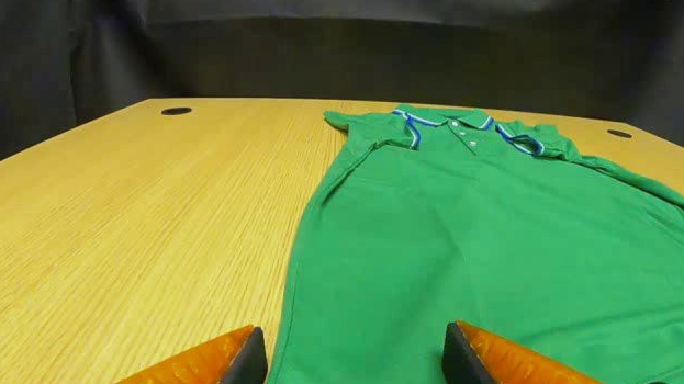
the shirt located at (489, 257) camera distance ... 22.5 centimeters
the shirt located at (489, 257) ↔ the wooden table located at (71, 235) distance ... 31.6 centimeters
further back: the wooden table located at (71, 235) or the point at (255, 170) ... the point at (255, 170)
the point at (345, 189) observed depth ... 31.5 centimeters
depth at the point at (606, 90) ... 59.7 centimeters
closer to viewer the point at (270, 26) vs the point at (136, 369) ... the point at (136, 369)
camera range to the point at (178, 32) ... 62.1 centimeters
